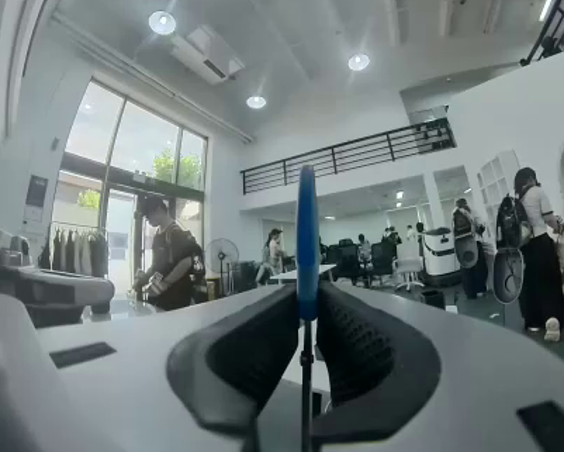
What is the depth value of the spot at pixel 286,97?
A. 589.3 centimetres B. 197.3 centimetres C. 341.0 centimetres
A
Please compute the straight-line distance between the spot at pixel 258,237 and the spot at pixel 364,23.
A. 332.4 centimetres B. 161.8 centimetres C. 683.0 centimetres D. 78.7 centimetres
C
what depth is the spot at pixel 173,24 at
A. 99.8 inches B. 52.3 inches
A
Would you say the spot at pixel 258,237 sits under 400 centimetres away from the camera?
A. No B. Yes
A
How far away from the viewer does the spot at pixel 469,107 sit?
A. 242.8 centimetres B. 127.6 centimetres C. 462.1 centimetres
A
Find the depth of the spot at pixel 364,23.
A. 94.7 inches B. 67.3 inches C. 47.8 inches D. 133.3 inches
D
